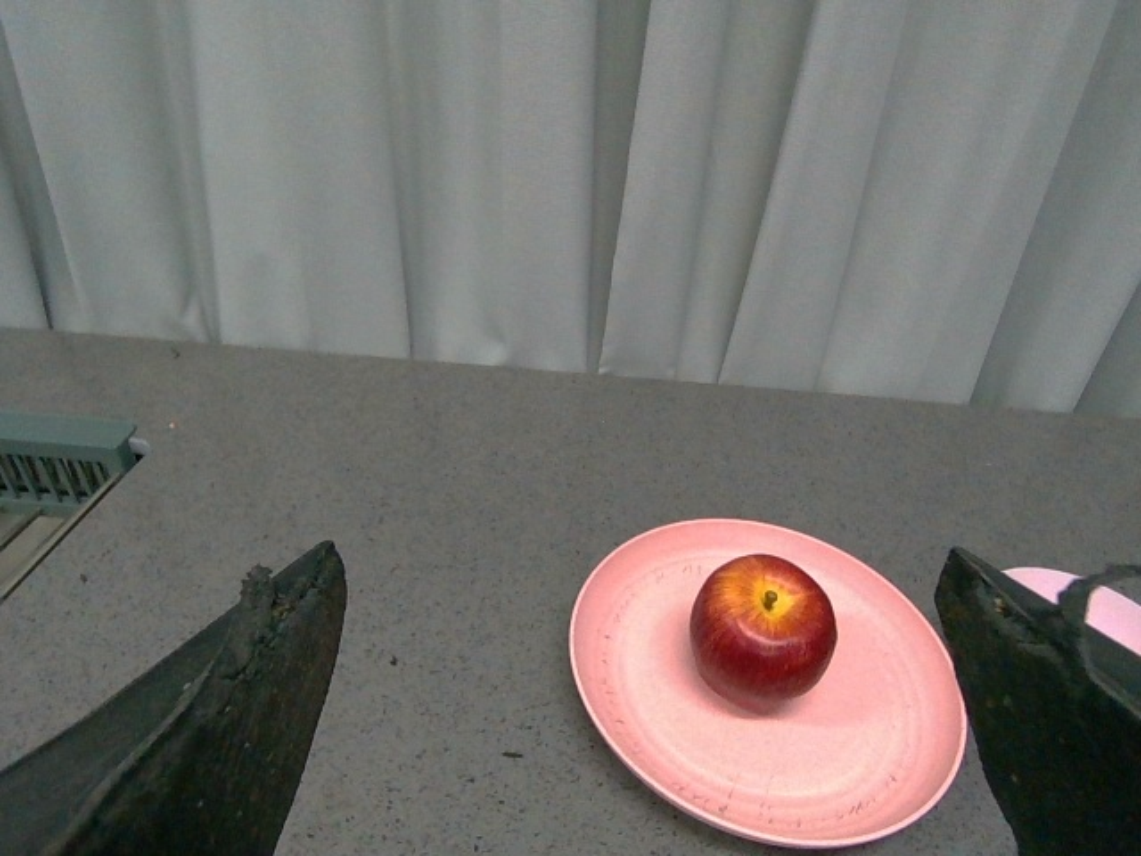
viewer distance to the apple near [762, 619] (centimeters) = 37.8
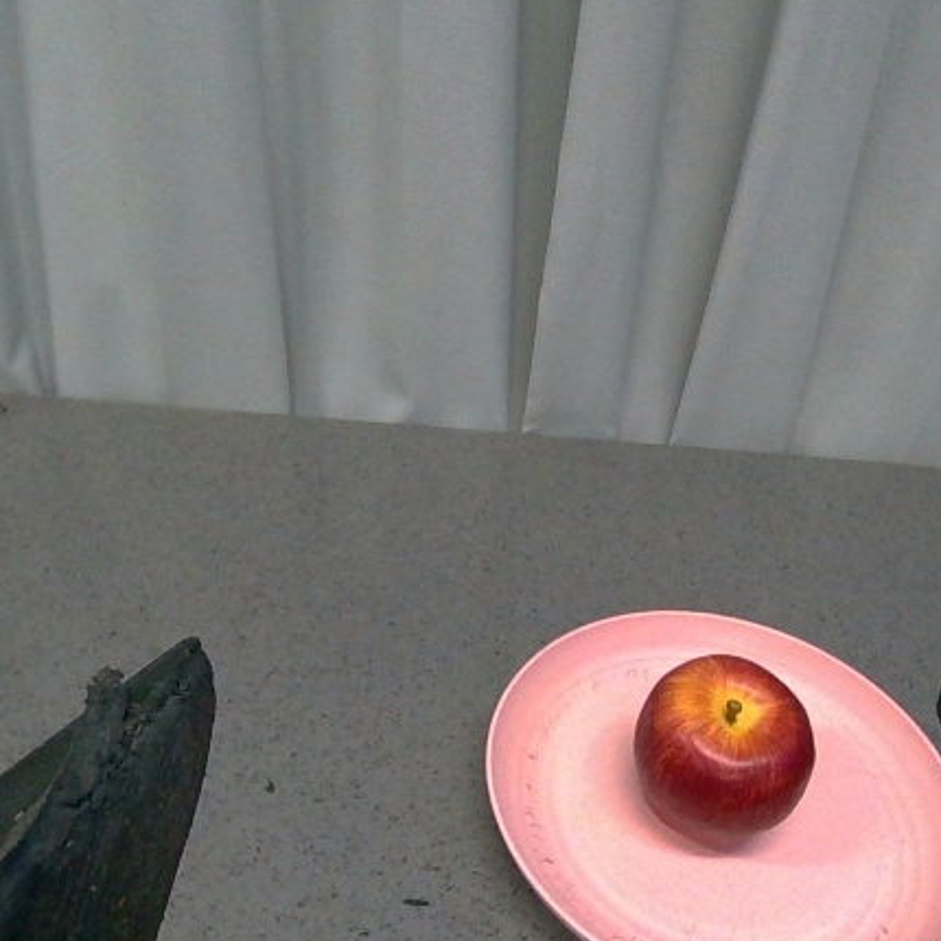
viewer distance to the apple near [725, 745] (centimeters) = 37.5
